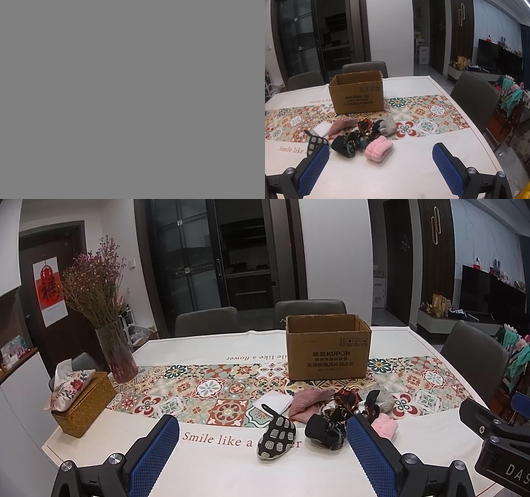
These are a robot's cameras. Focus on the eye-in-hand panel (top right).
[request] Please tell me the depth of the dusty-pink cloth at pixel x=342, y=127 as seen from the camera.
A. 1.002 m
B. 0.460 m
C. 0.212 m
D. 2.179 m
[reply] B. 0.460 m
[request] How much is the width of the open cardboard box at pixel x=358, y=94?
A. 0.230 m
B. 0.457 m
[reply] A. 0.230 m
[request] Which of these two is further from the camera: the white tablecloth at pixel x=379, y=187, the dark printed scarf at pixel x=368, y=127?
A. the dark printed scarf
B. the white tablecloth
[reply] A. the dark printed scarf
